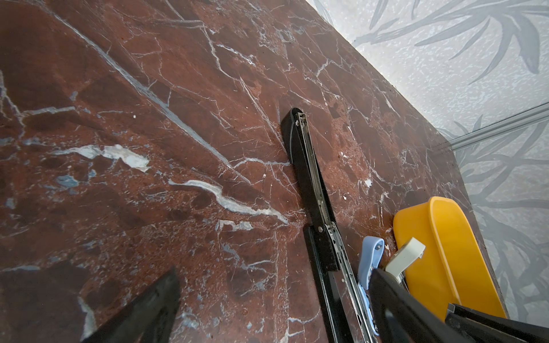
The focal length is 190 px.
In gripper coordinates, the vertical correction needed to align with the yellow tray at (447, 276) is 136 millimeters down.
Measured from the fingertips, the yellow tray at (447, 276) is 280 millimeters away.
